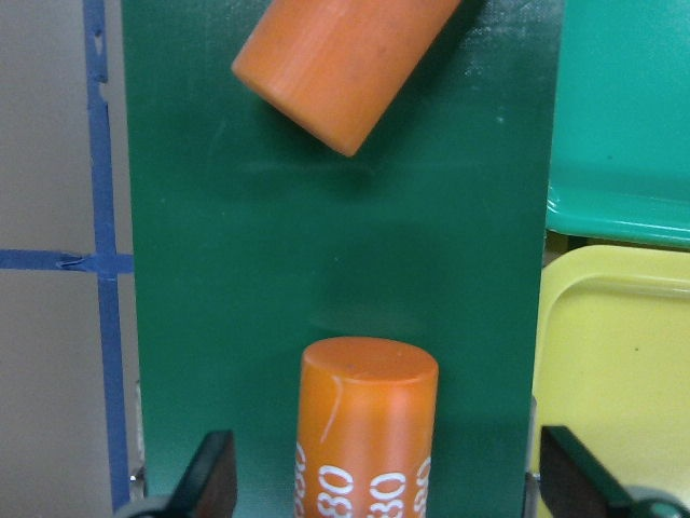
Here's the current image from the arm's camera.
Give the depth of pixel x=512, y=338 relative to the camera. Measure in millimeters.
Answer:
188
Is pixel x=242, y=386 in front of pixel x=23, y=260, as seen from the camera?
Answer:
yes
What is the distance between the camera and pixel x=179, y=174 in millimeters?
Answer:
176
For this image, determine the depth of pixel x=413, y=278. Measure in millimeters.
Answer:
184
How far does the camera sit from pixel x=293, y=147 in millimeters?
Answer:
175
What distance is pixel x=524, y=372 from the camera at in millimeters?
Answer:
190
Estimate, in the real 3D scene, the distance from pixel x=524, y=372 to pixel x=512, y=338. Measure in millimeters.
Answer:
15
